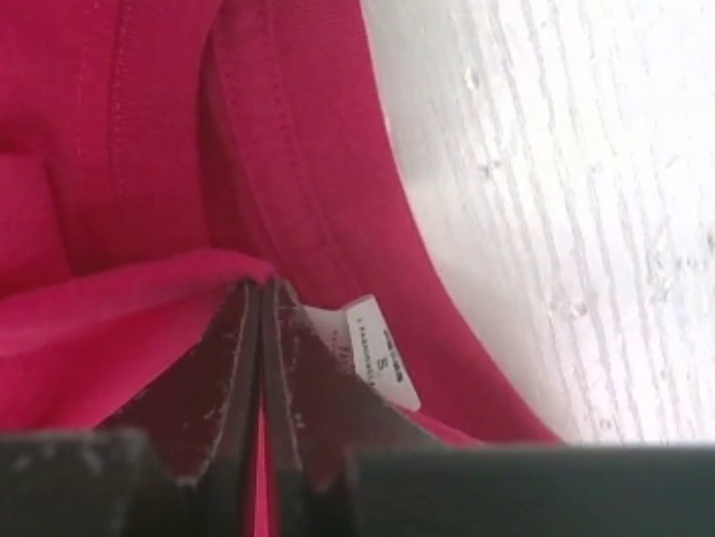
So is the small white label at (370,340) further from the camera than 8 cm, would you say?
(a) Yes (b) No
a
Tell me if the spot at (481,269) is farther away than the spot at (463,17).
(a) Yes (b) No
a
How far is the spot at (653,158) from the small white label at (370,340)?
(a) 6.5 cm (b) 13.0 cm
a
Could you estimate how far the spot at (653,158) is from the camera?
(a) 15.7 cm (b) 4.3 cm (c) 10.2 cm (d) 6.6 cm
a
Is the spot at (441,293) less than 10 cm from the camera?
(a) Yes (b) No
b
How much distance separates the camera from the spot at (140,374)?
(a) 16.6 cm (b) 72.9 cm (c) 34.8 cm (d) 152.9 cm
a
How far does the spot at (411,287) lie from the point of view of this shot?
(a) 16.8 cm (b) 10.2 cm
a
